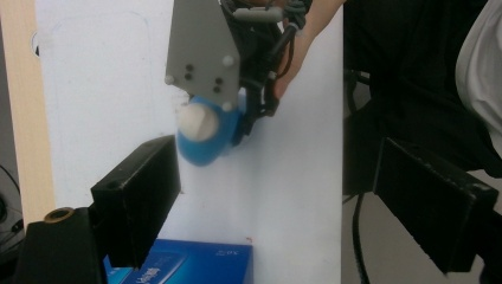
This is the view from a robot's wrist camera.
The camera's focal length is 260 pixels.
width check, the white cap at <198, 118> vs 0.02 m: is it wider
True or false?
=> True.
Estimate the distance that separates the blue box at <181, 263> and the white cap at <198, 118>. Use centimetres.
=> 25.3 cm.
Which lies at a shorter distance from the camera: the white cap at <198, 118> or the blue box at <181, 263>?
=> The white cap.
